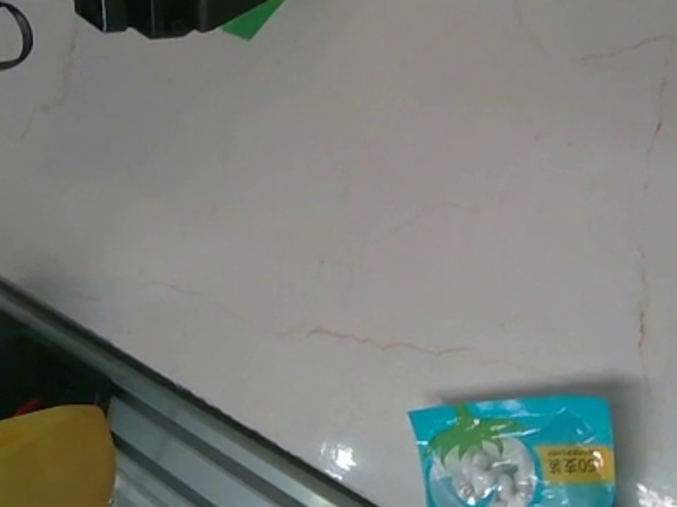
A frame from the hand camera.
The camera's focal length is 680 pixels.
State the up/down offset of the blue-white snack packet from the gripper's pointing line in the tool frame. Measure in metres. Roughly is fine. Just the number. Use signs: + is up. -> -0.14
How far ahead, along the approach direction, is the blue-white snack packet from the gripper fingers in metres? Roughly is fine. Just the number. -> 0.12
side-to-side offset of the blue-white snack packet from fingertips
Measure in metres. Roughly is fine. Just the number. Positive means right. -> 0.03
